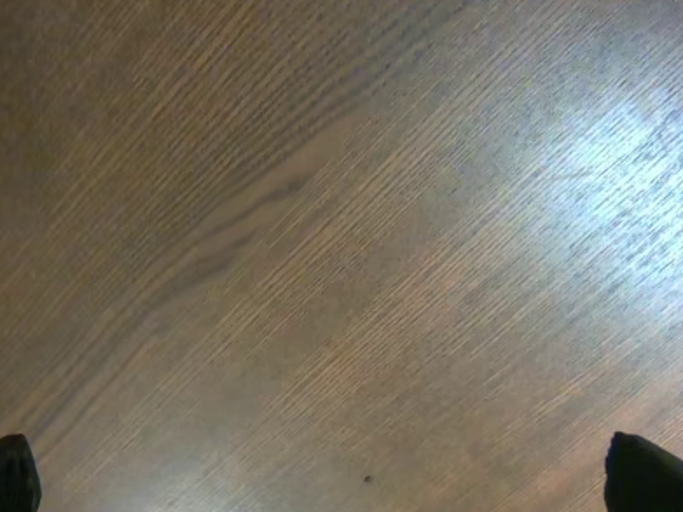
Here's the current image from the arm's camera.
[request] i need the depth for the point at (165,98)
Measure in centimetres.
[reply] Around 23.1 centimetres.
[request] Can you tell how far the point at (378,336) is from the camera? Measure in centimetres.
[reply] Around 28.7 centimetres.
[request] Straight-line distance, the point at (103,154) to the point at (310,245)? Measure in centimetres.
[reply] Around 9.9 centimetres.
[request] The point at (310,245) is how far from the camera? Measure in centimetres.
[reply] Around 26.4 centimetres.
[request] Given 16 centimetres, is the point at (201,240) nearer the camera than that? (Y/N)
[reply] N.
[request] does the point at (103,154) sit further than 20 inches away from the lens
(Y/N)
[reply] N.
